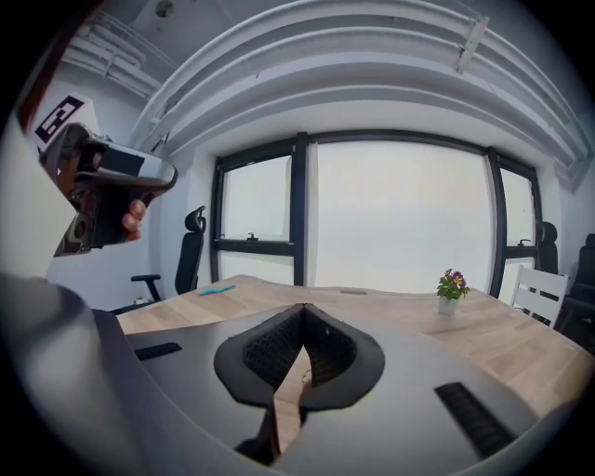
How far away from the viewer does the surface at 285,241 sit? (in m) 1.073 m.
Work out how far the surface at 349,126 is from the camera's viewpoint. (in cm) 82.9 cm.
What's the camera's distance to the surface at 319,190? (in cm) 101.4 cm.
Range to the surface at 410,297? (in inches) 19.0 in.
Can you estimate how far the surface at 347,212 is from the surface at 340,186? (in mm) 196 mm.
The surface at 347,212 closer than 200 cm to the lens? Yep.
